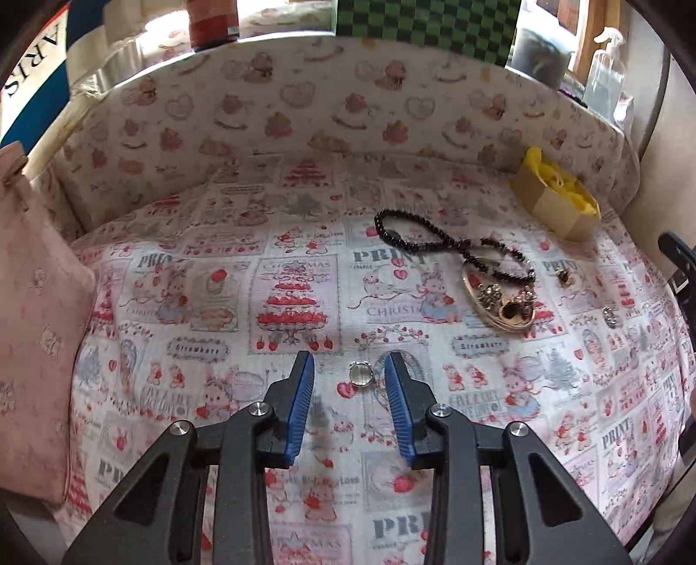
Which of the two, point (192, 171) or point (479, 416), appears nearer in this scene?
point (479, 416)

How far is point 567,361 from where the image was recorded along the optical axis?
136 millimetres

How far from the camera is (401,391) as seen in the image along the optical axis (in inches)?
3.30

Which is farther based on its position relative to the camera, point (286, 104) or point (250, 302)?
point (286, 104)

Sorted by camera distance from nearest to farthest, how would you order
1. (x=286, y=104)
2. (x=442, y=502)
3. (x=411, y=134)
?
(x=442, y=502) < (x=286, y=104) < (x=411, y=134)

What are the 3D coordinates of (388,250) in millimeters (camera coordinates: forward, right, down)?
(180, 29, -27)

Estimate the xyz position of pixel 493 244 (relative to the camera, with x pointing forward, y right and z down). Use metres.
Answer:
(0.195, 0.122, -0.038)

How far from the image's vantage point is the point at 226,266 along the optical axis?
166mm

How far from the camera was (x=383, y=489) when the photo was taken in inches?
3.98

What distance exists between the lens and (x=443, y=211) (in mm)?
219

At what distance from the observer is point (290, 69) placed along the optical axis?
0.187m

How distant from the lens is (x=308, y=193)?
0.743 ft

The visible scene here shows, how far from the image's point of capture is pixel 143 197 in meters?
0.271

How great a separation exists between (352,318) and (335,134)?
219mm

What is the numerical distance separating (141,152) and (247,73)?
162 millimetres

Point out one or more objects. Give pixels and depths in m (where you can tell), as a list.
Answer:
- dark earring (564, 276): 0.179 m
- gold dish (496, 296): 0.162 m
- black bead necklace (440, 244)
- small silver ring (360, 374)
- pink cushion (39, 330)

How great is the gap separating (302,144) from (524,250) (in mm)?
254

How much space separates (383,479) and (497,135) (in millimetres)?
366
